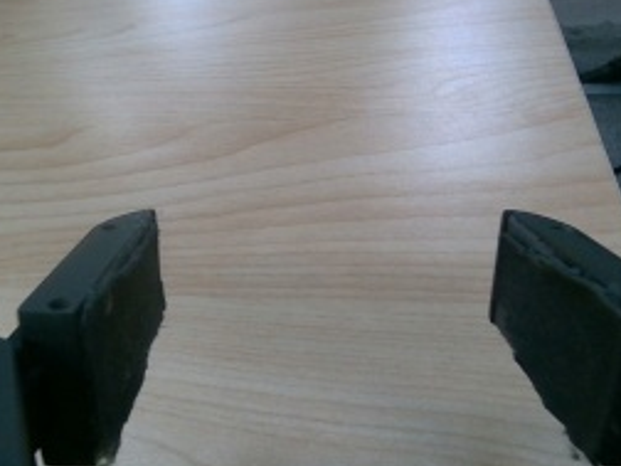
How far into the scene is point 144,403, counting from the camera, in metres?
Its depth is about 0.135m.
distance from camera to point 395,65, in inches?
Its depth is about 9.0in.
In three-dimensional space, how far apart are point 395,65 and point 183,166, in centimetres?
Close to 10.1cm.
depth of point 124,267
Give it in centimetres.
Roughly 8.0cm from the viewpoint.
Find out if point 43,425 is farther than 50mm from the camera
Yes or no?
yes
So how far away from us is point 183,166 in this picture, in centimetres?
Maybe 19.8cm.
